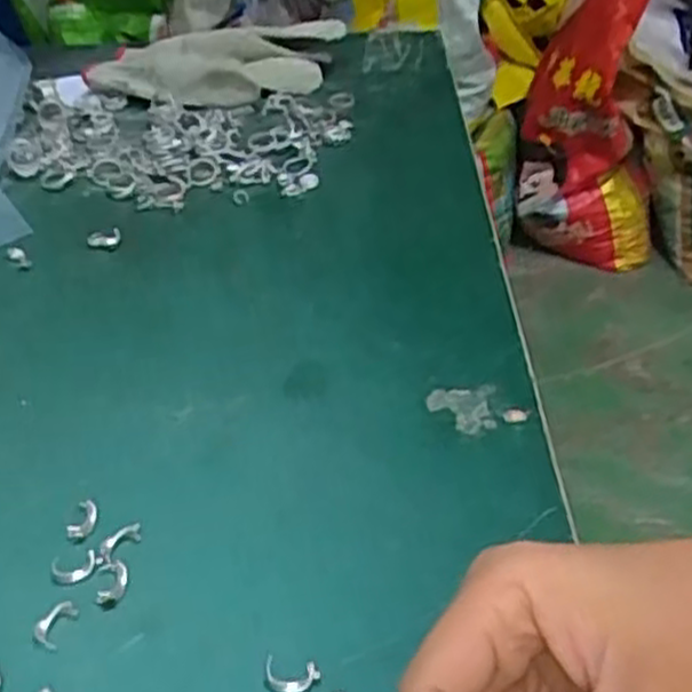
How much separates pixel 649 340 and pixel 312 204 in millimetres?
1256

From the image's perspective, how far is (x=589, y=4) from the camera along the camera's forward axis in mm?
1642

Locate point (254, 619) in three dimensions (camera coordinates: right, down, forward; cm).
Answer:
(-3.5, 10.6, 33.5)

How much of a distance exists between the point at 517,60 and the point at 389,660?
64.70 inches

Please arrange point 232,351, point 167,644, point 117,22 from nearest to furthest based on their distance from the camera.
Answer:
point 167,644 → point 232,351 → point 117,22

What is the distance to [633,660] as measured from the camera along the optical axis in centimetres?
21.1

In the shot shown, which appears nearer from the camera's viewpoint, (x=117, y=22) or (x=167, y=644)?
(x=167, y=644)

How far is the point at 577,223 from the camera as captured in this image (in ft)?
5.87

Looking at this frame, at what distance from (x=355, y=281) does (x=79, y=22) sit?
1369 mm

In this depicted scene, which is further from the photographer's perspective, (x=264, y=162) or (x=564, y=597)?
(x=264, y=162)

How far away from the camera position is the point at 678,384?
62.30 inches

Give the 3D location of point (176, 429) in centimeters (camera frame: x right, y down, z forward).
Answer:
(-8.1, 4.0, 41.6)

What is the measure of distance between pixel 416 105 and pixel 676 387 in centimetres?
107.1

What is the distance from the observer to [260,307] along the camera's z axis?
489 mm

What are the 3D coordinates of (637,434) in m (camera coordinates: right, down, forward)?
(0.477, 0.145, 1.482)

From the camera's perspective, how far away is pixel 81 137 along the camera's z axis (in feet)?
2.10

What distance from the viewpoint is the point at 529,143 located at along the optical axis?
1.78 meters

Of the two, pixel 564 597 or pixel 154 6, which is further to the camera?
pixel 154 6

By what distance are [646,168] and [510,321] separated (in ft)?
4.74

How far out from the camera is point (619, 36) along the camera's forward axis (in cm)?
155.3

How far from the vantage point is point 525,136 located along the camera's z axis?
1.77 m

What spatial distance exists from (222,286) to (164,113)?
218 mm

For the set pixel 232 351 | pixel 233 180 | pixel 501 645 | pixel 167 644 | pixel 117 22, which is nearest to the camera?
pixel 501 645
